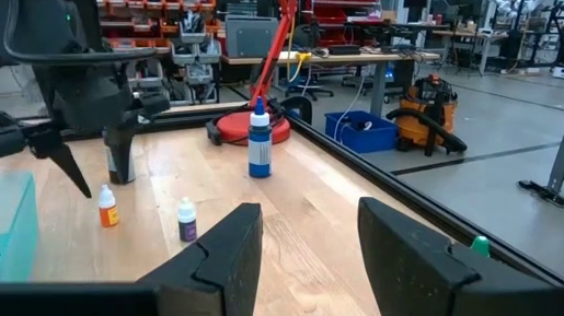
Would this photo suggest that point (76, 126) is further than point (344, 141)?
No

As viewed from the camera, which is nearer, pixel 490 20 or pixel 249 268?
pixel 249 268

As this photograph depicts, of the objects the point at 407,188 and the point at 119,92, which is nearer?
the point at 119,92

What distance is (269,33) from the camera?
2359mm

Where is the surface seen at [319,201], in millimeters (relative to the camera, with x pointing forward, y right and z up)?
(471, 49, -57)

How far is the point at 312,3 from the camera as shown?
339.9 centimetres

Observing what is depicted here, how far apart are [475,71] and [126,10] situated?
5.189 m

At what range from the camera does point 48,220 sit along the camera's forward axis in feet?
1.360

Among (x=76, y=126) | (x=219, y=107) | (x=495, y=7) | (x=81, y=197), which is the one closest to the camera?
(x=76, y=126)

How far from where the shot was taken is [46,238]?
0.382 metres

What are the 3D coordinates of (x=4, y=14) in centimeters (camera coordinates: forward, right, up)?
(25.3, -20.5, 10.6)

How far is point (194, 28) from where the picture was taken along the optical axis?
2.171m

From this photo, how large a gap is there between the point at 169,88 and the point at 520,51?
5.099 metres

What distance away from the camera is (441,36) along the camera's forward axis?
494.7cm

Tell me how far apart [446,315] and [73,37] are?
328mm

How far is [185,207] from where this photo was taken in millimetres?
378

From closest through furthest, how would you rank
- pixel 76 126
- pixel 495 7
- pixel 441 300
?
pixel 441 300 < pixel 76 126 < pixel 495 7

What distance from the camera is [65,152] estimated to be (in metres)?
0.353

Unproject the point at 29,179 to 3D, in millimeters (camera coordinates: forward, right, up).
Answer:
(368, -268, -23)

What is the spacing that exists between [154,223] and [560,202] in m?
2.727

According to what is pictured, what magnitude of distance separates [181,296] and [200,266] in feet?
0.075

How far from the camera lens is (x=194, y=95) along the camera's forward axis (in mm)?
2344

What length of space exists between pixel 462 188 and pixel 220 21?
200.6 centimetres
